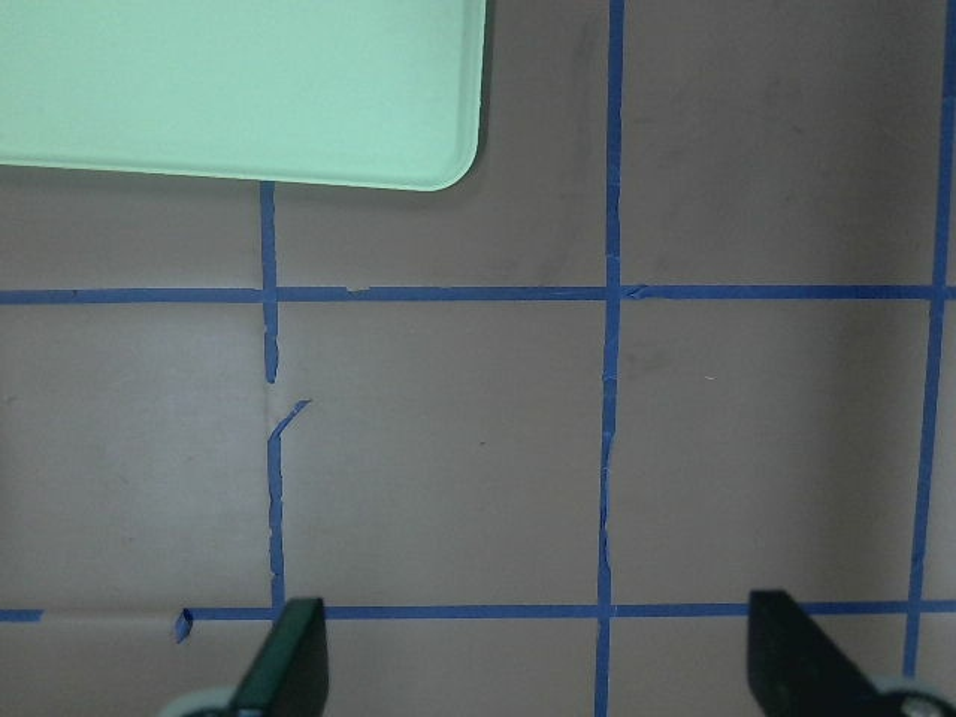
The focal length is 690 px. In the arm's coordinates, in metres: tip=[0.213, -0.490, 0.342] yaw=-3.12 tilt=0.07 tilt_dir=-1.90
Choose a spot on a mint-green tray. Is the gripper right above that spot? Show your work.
Mint-green tray: pixel (238, 73)
Where the gripper would land: (492, 421)
Gap right in the picture ≈ -0.165 m
Gap up in the picture ≈ 0.240 m
Picture right, in the arm's axes = (cos(yaw), sin(yaw)) = (cos(-3.12), sin(-3.12)) = (-1.000, -0.022)
Picture up, in the arm's axes = (-sin(yaw), cos(yaw)) = (0.022, -1.000)
Move = gap right × picture right + gap up × picture up = -0.165 × (-1.000, -0.022) + 0.240 × (0.022, -1.000) = (0.170, -0.236) m
Target = tip + move = (0.213, -0.490) + (0.170, -0.236) = (0.383, -0.726) m
Distance to move = √(0.170² + (-0.236)²) = 0.291 m
Lined up (within 0.02 m)? 0.291 ≥ 0.02, so no
